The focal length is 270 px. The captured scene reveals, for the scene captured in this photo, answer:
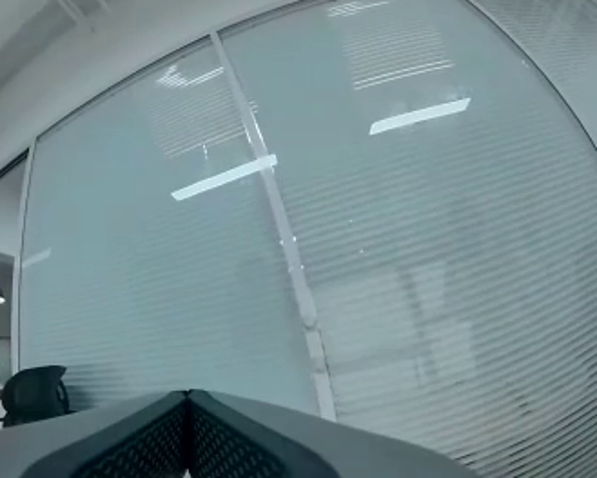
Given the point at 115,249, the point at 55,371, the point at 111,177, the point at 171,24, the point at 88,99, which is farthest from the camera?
the point at 171,24

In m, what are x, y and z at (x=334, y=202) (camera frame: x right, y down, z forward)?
(0.092, -0.090, 0.718)

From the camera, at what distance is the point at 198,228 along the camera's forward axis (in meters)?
0.729

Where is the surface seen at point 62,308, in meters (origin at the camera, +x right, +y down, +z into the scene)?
(-0.776, 0.233, 0.670)

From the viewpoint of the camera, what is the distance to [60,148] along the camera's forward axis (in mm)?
900

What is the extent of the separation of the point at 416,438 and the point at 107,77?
5.773ft

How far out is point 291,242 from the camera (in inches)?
27.23

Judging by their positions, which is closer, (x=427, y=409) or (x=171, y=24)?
(x=427, y=409)

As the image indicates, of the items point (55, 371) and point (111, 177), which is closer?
point (55, 371)

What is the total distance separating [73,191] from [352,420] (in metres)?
1.181

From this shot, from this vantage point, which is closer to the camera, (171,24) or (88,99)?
(88,99)

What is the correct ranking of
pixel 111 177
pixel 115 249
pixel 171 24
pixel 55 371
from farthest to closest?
pixel 171 24 > pixel 111 177 > pixel 115 249 > pixel 55 371

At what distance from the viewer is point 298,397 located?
0.585 meters

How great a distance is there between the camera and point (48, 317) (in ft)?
2.168

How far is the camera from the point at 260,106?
2.751 ft

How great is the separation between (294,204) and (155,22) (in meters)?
1.317

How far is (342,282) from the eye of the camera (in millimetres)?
656

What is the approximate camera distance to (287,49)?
91.4 cm

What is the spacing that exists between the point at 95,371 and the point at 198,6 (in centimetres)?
168.2

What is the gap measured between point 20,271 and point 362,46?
1.562 m

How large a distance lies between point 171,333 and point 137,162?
60.3 centimetres

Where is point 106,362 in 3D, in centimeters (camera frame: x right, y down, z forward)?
(-54.2, 37.2, 61.7)

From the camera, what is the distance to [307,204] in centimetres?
72.2
